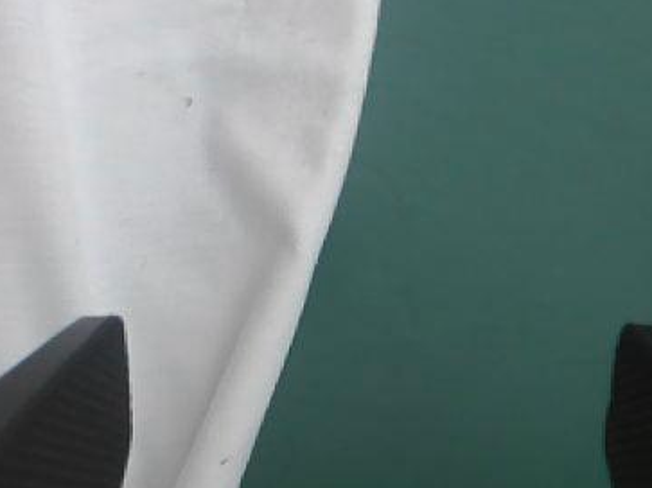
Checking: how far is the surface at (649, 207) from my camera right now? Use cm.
30.0cm

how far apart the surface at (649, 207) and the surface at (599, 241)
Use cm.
2.2cm

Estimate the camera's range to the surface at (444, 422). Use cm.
29.6cm

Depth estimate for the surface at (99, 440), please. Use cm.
11.4cm

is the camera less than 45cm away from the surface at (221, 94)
yep

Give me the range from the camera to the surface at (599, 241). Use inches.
11.8in

